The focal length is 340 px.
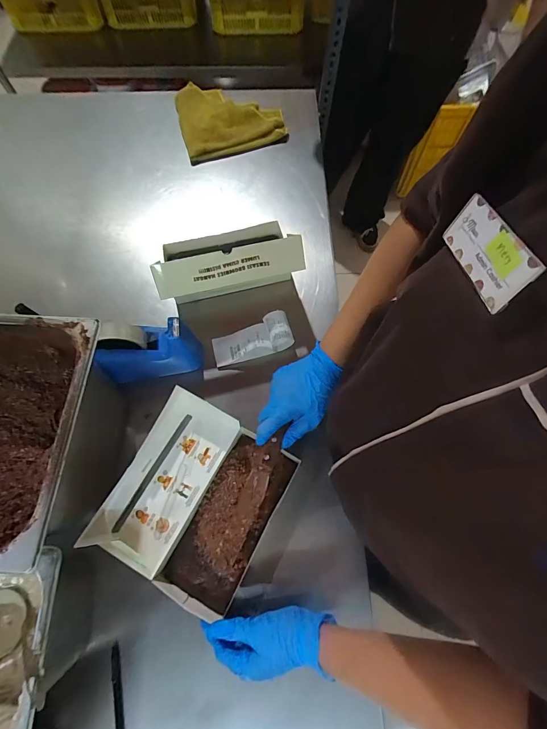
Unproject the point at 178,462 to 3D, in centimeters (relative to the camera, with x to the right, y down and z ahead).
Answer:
(-13.3, 13.8, 48.1)

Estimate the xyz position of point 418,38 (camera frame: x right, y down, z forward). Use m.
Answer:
(0.435, -0.976, 1.026)

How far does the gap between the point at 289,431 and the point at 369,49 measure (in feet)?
3.540

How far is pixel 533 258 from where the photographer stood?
171 mm

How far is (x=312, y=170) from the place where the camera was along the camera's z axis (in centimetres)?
76.5

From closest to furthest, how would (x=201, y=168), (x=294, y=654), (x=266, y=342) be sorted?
(x=294, y=654)
(x=266, y=342)
(x=201, y=168)

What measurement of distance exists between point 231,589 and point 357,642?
17.0cm

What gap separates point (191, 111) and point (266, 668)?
3.331 feet

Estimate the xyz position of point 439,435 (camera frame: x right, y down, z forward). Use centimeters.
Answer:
(10.4, 4.4, 21.5)

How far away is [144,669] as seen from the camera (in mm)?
440

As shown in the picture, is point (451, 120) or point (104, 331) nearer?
point (104, 331)

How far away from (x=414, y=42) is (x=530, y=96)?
3.991ft

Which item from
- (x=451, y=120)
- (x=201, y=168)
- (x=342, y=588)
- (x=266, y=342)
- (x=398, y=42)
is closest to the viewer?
(x=342, y=588)

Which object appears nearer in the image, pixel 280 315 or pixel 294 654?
pixel 294 654

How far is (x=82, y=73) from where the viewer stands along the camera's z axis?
1600mm

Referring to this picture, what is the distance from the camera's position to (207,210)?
2.661ft

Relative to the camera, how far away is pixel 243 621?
1.317 ft

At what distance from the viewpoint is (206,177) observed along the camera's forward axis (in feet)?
2.556

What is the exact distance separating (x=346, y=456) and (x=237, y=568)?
24.9 centimetres

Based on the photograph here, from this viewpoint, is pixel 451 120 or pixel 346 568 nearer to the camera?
pixel 346 568

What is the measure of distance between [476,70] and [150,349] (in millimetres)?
1742

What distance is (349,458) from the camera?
317 mm

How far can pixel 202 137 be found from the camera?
0.806m
